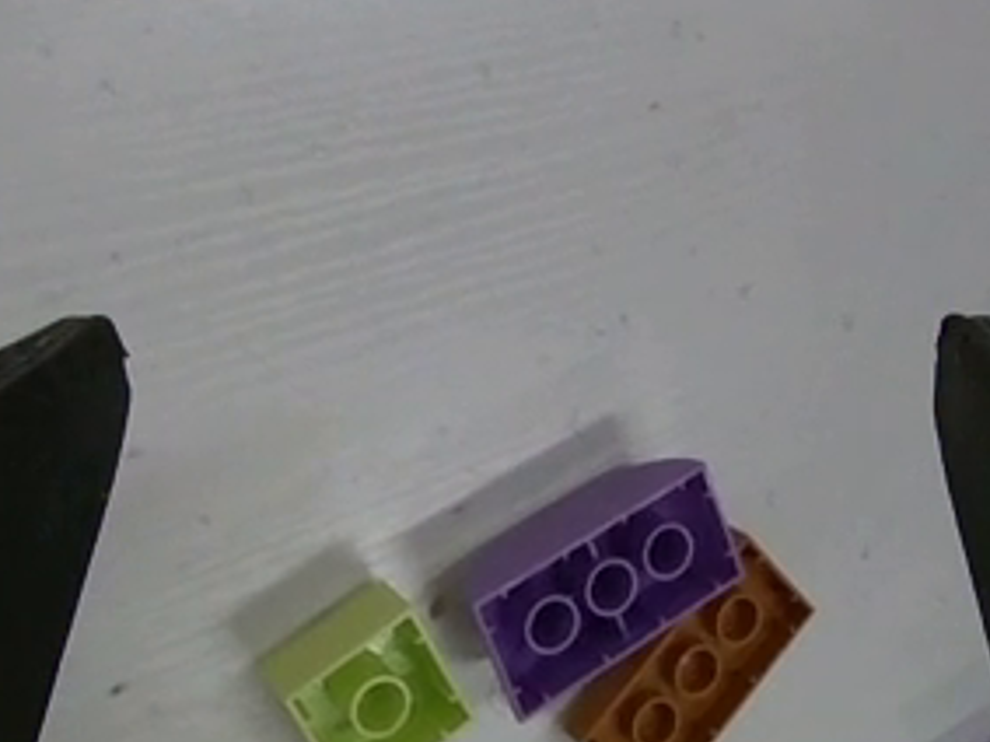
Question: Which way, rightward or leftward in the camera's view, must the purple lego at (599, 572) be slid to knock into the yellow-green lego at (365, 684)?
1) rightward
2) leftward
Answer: 2)

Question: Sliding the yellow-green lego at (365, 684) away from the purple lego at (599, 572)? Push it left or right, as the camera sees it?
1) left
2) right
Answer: 1)

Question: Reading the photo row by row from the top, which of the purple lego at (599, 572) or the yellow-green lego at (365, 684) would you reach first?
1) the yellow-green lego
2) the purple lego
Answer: 2)

